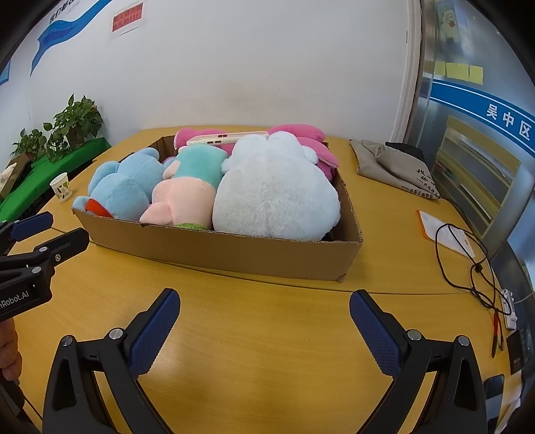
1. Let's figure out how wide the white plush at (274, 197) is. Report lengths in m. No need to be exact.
Around 0.14 m.
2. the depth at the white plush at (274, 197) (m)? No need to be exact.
Around 0.21 m.
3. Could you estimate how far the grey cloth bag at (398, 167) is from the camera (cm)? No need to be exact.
Around 53 cm.
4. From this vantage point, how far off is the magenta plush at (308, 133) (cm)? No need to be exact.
Around 39 cm.
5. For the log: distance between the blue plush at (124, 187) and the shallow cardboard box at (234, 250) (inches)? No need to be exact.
Around 8 in.
